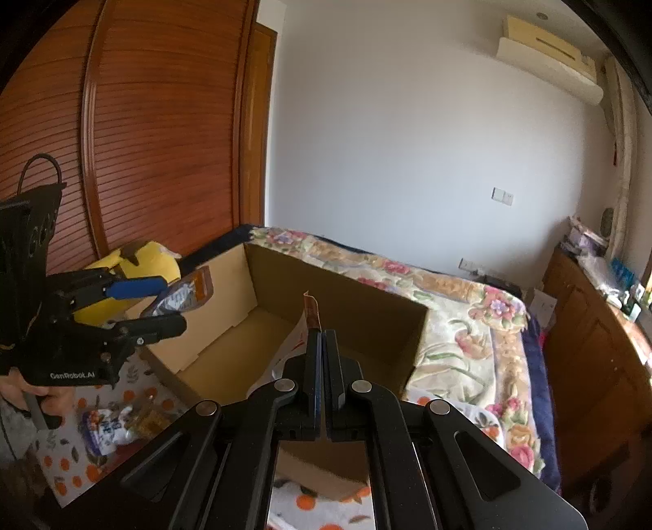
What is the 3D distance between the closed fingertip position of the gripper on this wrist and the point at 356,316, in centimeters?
23.0

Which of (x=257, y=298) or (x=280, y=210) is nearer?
(x=257, y=298)

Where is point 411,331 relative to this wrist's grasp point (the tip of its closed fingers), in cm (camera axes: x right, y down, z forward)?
(12.3, 4.7, 18.7)

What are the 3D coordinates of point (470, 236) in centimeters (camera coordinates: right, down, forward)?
(114.5, -25.0, 164.7)

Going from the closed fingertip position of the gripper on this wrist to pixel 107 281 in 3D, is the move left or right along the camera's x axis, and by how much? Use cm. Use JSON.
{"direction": "left", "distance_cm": 18.6}

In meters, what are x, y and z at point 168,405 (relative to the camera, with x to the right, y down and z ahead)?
(-0.203, 0.182, 0.255)

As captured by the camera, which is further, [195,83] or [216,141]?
[216,141]

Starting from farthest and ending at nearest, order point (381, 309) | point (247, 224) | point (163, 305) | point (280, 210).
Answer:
1. point (280, 210)
2. point (247, 224)
3. point (381, 309)
4. point (163, 305)

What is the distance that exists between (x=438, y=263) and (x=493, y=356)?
1.264 meters

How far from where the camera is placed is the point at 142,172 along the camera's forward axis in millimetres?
652

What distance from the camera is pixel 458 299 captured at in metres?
0.984

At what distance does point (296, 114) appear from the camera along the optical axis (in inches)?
71.65

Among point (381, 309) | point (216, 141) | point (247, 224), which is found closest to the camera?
point (381, 309)

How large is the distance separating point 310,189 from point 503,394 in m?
1.988

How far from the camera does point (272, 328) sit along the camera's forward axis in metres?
0.413

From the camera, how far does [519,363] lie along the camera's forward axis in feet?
2.106

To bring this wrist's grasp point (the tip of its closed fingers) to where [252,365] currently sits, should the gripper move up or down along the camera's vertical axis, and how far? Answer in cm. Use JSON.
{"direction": "down", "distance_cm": 10.4}

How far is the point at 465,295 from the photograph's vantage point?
99.5 cm

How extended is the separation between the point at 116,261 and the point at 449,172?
6.321 feet

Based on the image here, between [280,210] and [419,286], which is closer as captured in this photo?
[419,286]

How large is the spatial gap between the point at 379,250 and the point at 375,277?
101.9cm

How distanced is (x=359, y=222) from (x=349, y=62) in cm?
134.6

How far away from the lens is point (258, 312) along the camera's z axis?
1.442ft

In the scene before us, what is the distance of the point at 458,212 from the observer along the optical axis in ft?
5.318

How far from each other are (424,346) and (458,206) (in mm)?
1303

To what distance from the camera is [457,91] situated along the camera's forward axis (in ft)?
4.014

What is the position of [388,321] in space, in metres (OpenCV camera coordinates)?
(0.093, 0.071, 0.329)
